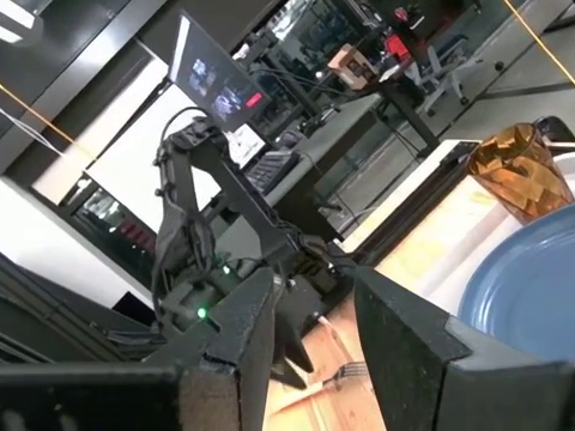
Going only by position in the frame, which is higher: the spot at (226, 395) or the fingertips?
In the frame, the fingertips appear higher than the spot at (226, 395).
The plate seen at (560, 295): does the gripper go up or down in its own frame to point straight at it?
Go down.
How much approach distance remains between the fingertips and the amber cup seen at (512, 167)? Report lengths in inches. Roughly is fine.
About 14 inches along the axis.
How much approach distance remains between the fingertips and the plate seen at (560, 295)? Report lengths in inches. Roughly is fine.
About 10 inches along the axis.
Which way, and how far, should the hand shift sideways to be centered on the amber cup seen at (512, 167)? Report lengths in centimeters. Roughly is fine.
26 centimeters to the right.
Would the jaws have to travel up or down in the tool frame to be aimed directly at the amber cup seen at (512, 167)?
Move down.
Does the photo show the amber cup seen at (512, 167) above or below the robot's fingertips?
In the photo, the amber cup seen at (512, 167) is above the robot's fingertips.
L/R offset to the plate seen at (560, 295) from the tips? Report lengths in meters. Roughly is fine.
Something like 0.28 meters to the right.
